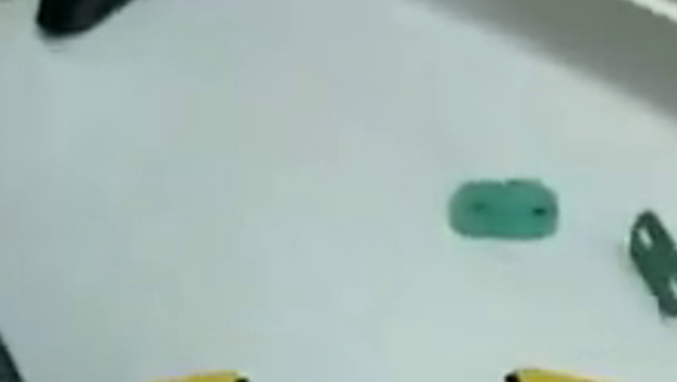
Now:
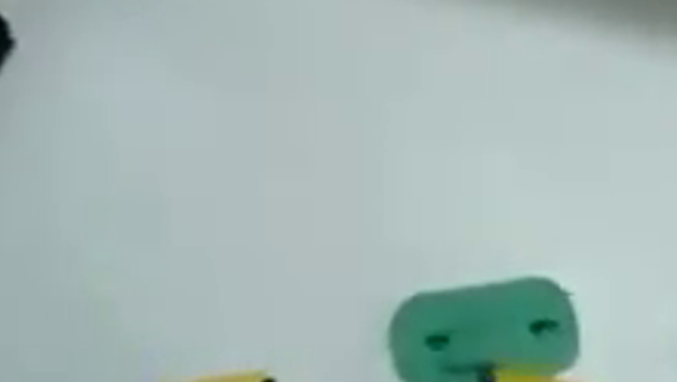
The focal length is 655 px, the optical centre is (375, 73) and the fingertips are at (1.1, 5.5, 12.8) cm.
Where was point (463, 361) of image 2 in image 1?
[491, 220]
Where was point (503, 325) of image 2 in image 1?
[517, 206]
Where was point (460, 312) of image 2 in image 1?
[493, 194]
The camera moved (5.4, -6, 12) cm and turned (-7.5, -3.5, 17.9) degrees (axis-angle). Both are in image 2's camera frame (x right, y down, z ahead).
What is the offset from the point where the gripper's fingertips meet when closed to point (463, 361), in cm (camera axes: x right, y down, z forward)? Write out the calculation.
Same point in image 1: (491, 220)
Lens distortion: large, but it mostly cancels out here
Corrected for the turn = (491, 220) rotated by (7.5, 3.5, -17.9) degrees = (556, 86)
Disparity in y = 86 - 361 = -275 px
Pixels from centre = 86 - 73 = 13 px
Depth = (focal length * move down - pixels from centre * move ahead) / disparity = (655 * (-6) - 13 * 12) / (-275) = (-3930 - 156) / (-275) = -4086 / (-275) = 14.9 cm
Right of the camera ≈ 2.2 cm
Down from the camera ≈ 7.1 cm
Offset = (right, down, depth) - fingertips = (2.2, 7.1, 14.9) - (1.1, 5.5, 12.8) = (1.1, 1.6, 2.1) cm
Between the fingers? no
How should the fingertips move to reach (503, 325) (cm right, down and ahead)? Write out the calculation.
Same point in image 1: (517, 206)
Lens distortion: large, but it mostly cancels out here
Corrected for the turn = (517, 206) rotated by (7.5, 3.5, -17.9) degrees = (578, 65)
Disparity in y = 65 - 325 = -260 px
Pixels from centre = 65 - 73 = -8 px
Depth = (focal length * move down - pixels from centre * move ahead) / disparity = (655 * (-6) - (-8) * 12) / (-260) = (-3930 - (-96)) / (-260) = -3834 / (-260) = 14.7 cm
Right of the camera ≈ 3.1 cm
Down from the camera ≈ 6.0 cm
Offset = (right, down, depth) - fingertips = (3.1, 6.0, 14.7) - (1.1, 5.5, 12.8) = (2.0, 0.5, 1.9) cm
Between the fingers? no
